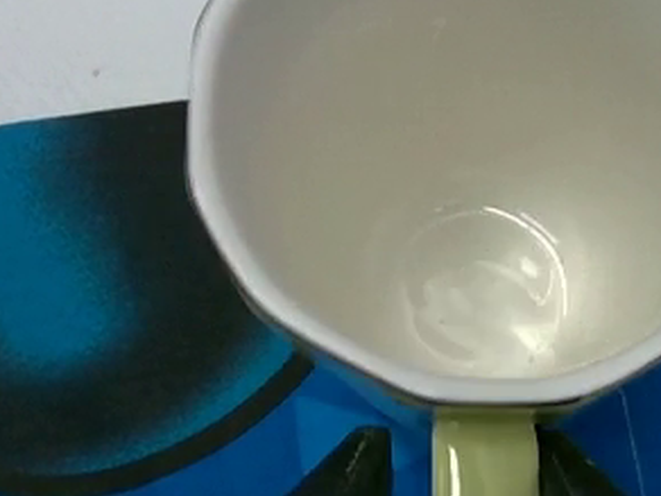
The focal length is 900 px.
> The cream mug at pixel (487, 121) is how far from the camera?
It's 15.8 centimetres away.
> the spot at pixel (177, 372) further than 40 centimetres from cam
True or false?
false
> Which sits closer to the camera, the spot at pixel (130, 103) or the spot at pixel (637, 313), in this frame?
The spot at pixel (637, 313), I think.
